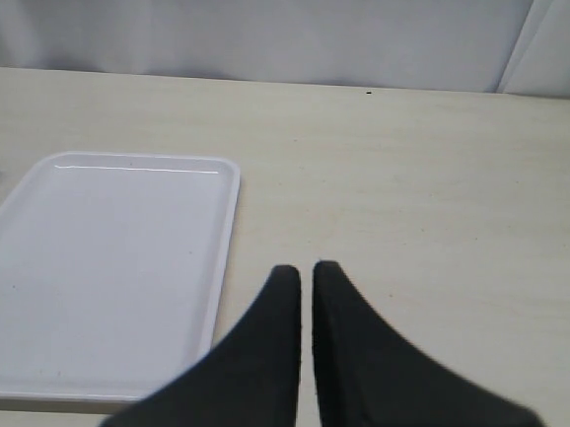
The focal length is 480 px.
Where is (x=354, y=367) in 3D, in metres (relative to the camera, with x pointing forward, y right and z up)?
(0.071, 0.010, -0.022)

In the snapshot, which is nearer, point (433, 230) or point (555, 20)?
point (433, 230)

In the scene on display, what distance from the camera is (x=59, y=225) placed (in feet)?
1.352

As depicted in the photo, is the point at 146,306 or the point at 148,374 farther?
the point at 146,306

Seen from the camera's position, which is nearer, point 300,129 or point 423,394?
point 423,394

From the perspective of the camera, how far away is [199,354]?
32.0 cm

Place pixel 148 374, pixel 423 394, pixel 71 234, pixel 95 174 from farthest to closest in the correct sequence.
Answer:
pixel 95 174
pixel 71 234
pixel 148 374
pixel 423 394

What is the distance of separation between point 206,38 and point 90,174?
23.9cm

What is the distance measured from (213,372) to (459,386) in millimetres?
33

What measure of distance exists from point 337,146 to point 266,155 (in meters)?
0.079

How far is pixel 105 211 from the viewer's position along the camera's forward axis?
1.401 feet

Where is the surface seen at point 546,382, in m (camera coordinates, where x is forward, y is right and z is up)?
(0.317, 0.166, -0.107)

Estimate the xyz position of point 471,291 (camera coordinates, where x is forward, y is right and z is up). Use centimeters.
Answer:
(37.1, 14.0, -5.8)

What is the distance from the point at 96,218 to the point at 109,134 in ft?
0.459

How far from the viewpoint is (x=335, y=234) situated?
1.357 ft

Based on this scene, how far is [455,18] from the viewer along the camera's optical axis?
0.559 metres

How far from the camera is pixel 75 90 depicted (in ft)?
1.971

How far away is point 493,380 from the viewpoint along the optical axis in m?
0.316

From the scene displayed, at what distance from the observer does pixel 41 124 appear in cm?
53.4

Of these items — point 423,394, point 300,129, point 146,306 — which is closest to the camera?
point 423,394

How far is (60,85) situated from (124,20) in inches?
4.57

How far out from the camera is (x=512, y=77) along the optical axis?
0.603 meters

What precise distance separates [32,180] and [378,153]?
0.339m
